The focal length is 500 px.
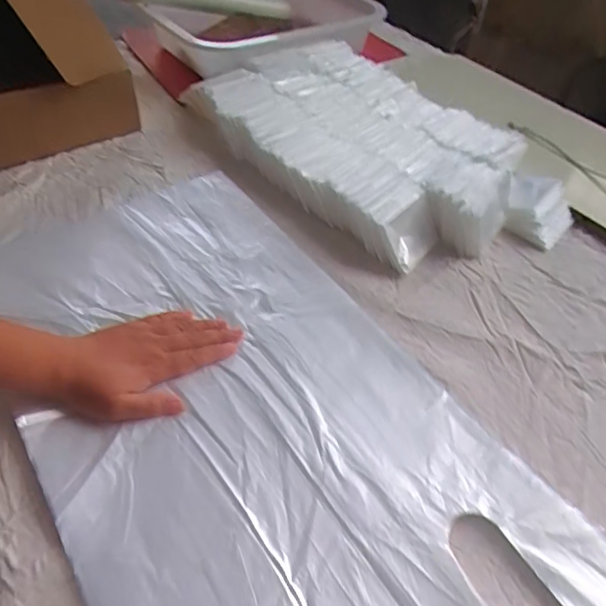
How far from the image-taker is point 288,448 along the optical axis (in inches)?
15.52

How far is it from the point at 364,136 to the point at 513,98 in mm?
275

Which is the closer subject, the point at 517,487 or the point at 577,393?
the point at 517,487

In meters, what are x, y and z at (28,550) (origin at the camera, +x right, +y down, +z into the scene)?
(-0.187, 0.169, 0.338)

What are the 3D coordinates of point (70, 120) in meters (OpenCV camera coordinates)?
(-0.310, -0.244, 0.662)

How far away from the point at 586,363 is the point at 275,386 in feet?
0.993

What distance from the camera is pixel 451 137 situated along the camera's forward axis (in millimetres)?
626

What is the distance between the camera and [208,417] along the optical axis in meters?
0.406

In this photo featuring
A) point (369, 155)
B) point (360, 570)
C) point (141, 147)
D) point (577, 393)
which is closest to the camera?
point (360, 570)

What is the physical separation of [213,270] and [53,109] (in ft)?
1.147

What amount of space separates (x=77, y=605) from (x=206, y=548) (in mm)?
85

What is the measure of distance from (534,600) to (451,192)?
388 millimetres

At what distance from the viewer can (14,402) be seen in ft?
1.290

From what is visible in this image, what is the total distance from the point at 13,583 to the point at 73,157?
47.7 centimetres

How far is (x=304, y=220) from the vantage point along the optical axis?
2.005ft

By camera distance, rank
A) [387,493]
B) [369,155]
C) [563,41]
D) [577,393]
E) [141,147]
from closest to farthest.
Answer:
[387,493], [577,393], [369,155], [141,147], [563,41]

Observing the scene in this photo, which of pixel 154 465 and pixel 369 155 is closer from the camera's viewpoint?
pixel 154 465

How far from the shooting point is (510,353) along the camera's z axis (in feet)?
1.579

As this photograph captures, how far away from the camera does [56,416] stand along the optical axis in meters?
0.394

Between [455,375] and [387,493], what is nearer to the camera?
[387,493]

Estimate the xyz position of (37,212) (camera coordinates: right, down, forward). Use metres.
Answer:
(-0.297, -0.101, 0.555)

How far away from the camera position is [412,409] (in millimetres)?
420

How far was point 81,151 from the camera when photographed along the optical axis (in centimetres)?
62.1
